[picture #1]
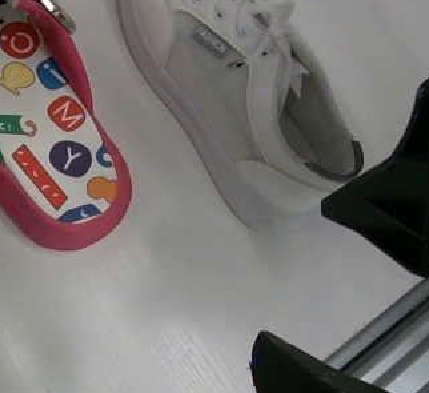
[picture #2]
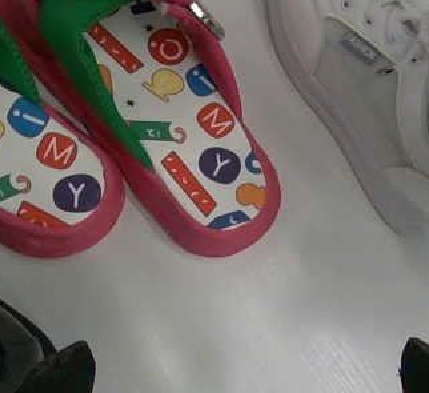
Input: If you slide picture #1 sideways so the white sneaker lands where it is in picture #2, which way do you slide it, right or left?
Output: right
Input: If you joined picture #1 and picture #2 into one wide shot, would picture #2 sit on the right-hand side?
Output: no
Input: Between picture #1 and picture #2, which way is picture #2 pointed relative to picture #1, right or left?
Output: left
